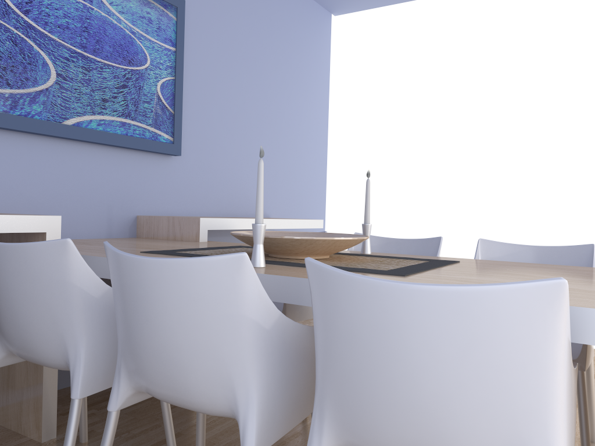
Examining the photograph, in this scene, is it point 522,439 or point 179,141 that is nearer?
point 522,439

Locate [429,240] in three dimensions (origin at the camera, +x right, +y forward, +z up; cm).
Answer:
(61, 237, -8)

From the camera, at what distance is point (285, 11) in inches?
158

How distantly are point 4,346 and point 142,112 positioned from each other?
1.53m

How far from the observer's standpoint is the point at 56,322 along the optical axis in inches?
54.4

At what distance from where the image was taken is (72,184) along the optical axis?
249 centimetres

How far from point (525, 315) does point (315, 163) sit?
380 cm

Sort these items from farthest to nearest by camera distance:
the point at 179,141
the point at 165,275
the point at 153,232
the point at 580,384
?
the point at 179,141 → the point at 153,232 → the point at 580,384 → the point at 165,275

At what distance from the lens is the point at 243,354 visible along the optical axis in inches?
42.4

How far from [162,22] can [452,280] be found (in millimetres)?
2305

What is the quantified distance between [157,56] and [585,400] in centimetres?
254

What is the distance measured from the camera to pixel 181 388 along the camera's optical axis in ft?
3.74

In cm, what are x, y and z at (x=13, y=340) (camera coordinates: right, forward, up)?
(-81, 147, -34)

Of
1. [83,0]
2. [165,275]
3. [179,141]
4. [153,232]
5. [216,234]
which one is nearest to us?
[165,275]

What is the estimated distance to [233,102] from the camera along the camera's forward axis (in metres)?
3.51

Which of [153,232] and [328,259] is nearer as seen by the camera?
[328,259]

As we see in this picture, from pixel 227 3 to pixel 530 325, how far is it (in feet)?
10.6

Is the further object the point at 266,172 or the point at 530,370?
the point at 266,172

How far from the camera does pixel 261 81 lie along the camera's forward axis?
3779mm

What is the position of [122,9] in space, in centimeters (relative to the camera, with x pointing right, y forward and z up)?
(-89, 262, 109)

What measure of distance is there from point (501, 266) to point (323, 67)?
3270mm

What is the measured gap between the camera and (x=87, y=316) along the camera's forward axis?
1.39 metres

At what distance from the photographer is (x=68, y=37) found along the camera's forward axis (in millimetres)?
2368
